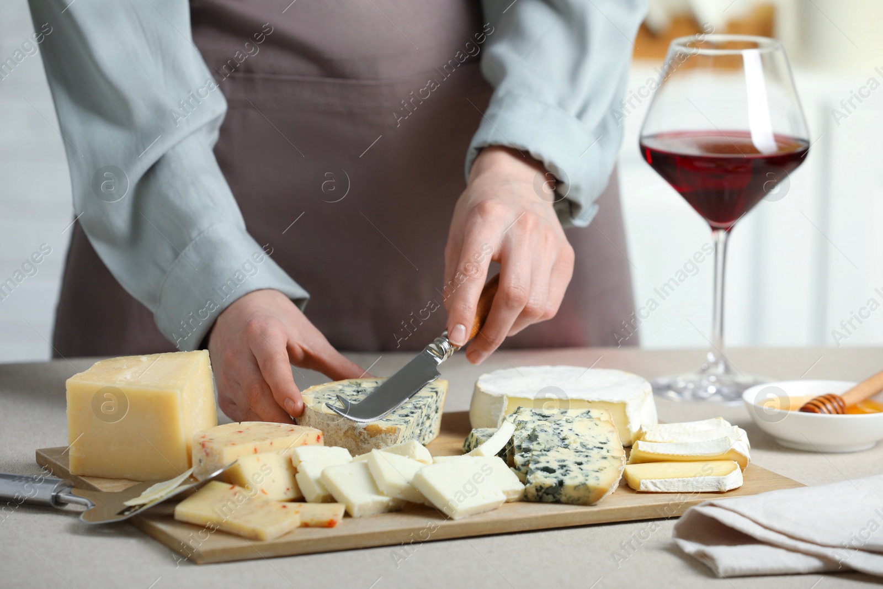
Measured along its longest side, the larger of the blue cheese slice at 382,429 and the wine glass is the wine glass.
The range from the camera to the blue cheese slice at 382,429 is 770mm.
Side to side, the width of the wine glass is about 105mm.
